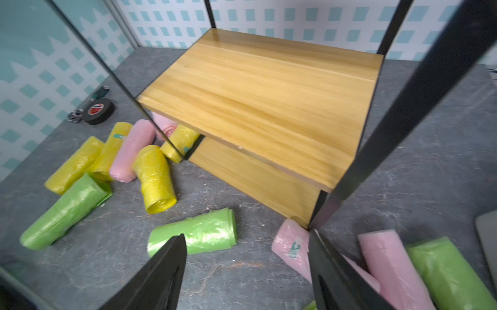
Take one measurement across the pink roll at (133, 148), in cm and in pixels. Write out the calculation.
Real size ≈ 14.8 cm
Endpoints: (119, 181), (147, 119)
Apparent size = sqrt((147 - 119)^2 + (181 - 119)^2) = 68 px
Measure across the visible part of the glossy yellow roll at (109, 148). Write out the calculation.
Real size ≈ 13.9 cm
Endpoints: (98, 179), (119, 122)
Apparent size = sqrt((119 - 98)^2 + (179 - 122)^2) = 61 px
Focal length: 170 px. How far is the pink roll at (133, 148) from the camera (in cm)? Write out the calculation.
Depth = focal length * real size / apparent size = 170 * 14.8 / 68 = 37.0 cm
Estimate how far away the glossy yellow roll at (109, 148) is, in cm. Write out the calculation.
Depth = focal length * real size / apparent size = 170 * 13.9 / 61 = 38.7 cm
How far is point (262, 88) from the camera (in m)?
0.228
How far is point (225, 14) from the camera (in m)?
0.563
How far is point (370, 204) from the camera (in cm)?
30.0
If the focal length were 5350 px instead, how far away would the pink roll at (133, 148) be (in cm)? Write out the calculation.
Depth = focal length * real size / apparent size = 5350 * 14.8 / 68 = 1164.4 cm
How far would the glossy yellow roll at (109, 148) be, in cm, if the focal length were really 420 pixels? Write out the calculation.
Depth = focal length * real size / apparent size = 420 * 13.9 / 61 = 95.7 cm
